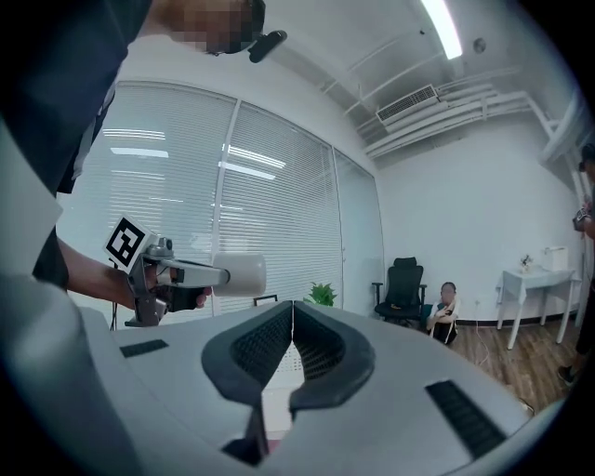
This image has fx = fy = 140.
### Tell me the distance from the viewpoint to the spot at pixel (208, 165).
28.4 inches

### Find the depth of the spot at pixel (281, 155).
41.0 inches

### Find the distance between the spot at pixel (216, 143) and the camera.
29.5 inches

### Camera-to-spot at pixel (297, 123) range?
46.1 inches

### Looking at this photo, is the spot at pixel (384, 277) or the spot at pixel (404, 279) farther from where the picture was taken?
The spot at pixel (384, 277)

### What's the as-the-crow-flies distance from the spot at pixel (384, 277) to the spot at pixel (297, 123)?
91.3 inches

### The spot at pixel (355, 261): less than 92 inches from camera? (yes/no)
Yes

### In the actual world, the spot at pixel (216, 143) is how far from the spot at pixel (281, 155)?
19.6 inches

